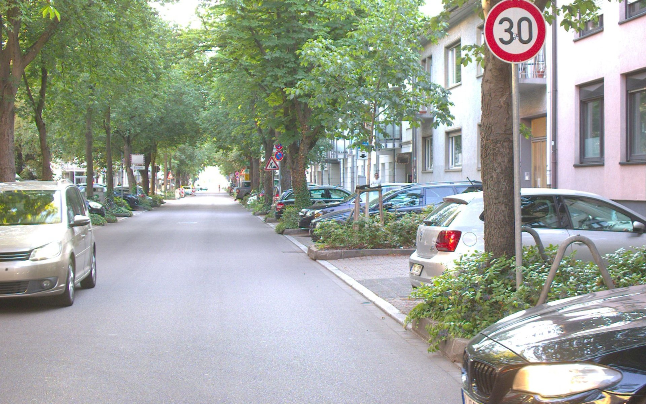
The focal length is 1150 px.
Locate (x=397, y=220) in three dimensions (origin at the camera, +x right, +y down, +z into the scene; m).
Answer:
(1.72, 0.50, 26.07)

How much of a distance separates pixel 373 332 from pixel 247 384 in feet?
11.7

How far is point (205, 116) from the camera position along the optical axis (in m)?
75.5

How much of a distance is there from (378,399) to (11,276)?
7.25m

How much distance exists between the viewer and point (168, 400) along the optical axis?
812 centimetres

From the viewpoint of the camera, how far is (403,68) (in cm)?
2370

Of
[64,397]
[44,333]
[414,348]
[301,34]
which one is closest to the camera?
[64,397]

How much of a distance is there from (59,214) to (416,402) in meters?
9.39

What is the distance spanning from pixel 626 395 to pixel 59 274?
34.2 ft

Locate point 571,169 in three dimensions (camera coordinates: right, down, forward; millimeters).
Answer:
(6306, -700, 28980)

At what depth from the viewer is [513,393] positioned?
553 centimetres

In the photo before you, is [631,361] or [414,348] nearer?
[631,361]

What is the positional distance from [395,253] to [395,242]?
735mm

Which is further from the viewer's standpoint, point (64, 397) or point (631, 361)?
point (64, 397)

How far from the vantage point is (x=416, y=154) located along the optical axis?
55.7 m

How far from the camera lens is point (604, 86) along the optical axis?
26.8 m

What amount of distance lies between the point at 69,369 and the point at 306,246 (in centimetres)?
1930

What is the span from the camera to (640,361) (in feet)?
17.0

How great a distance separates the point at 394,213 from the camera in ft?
85.2

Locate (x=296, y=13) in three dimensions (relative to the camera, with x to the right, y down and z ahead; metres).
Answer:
(-0.74, -5.54, 35.00)

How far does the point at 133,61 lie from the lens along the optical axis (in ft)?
134

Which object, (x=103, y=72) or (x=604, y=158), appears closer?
(x=604, y=158)

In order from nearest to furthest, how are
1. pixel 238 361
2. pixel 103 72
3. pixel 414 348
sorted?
pixel 238 361, pixel 414 348, pixel 103 72
